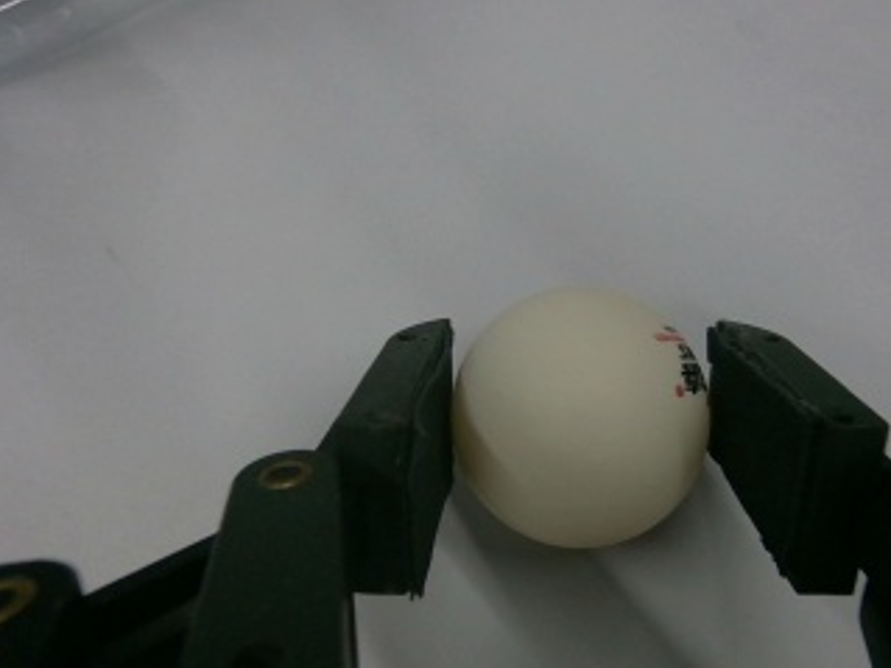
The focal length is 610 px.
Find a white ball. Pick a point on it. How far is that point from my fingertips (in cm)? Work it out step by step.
Where the fingertips would meet: at (580, 367), depth ≈ 11.2 cm
White ball: at (582, 415), depth ≈ 7.6 cm
Forward = object depth - fingertip depth = 7.6 - 11.2 = -3.6 cm
Right of the fingertips ≈ -0.3 cm
Down from the fingertips ≈ 0.4 cm
Straight-line distance = sqrt(forward^2 + right^2 + down^2) = sqrt((-3.6)^2 + (-0.3)^2 + 0.4^2) = 3.6 cm
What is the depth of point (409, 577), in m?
0.070
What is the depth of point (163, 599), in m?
0.062
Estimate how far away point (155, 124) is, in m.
0.138
